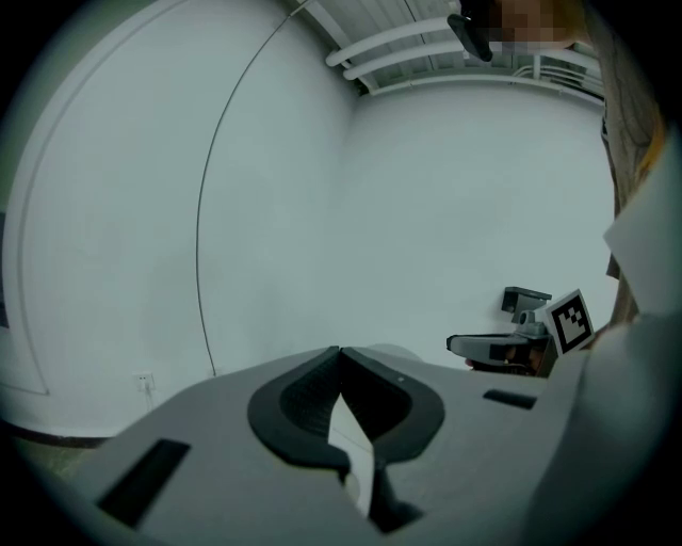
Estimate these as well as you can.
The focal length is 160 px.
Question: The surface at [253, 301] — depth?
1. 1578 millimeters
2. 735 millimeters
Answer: 2. 735 millimeters

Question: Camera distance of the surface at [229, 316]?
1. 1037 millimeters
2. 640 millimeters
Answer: 2. 640 millimeters

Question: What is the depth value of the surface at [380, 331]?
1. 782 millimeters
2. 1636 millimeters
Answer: 1. 782 millimeters

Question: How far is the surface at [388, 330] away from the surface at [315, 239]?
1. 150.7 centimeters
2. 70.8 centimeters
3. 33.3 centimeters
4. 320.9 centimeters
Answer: 2. 70.8 centimeters

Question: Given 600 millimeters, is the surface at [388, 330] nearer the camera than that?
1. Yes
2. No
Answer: 2. No

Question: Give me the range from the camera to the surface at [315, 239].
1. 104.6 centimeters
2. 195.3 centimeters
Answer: 1. 104.6 centimeters

